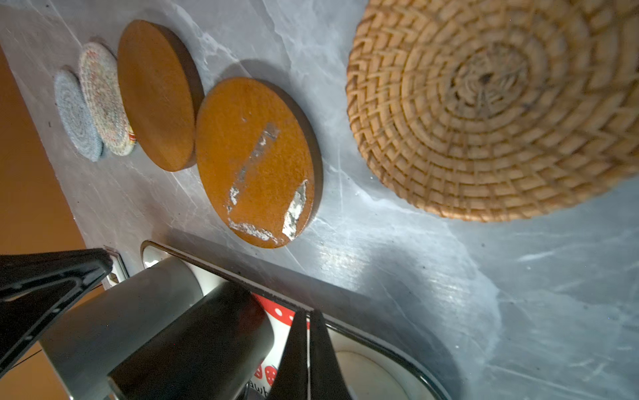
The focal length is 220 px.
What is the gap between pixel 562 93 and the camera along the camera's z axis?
0.245 feet

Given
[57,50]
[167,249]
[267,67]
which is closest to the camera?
[267,67]

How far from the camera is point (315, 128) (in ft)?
0.423

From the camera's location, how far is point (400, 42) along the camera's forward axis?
93mm

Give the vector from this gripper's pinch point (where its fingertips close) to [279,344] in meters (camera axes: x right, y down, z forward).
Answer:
(-0.029, 0.081, 0.115)

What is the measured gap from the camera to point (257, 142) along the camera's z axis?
0.140 meters

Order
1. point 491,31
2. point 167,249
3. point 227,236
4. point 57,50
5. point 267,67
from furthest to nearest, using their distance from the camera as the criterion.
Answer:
point 57,50
point 167,249
point 227,236
point 267,67
point 491,31

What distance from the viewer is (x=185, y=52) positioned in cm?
16.0

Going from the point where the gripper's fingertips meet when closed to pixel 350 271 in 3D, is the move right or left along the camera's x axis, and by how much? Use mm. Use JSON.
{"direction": "right", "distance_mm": 26}

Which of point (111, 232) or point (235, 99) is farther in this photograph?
point (111, 232)

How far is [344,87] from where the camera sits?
0.374 ft

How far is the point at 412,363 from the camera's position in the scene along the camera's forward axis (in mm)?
123

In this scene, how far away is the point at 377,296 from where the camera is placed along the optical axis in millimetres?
142

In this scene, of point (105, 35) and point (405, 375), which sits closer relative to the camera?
point (405, 375)

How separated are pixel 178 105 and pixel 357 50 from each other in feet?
0.458

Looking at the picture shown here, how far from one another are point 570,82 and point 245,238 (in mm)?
184

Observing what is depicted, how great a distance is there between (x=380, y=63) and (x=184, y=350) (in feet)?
0.691

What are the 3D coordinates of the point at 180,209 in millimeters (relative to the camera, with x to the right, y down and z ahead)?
(-140, 16, 239)

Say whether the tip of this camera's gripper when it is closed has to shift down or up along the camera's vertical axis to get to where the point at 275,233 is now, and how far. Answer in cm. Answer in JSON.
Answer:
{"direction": "up", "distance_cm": 2.4}

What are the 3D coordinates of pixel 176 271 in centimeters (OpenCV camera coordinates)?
(-15.3, 8.2, 25.3)

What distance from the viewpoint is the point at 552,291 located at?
9.5cm

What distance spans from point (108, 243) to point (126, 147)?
11.11 inches

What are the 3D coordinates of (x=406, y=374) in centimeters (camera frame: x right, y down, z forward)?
(5.7, 10.2, 13.4)

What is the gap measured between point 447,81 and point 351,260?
0.103 m

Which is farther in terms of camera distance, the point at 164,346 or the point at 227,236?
the point at 227,236

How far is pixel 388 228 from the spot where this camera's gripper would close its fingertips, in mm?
62

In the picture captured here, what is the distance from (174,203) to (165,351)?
13.3 cm
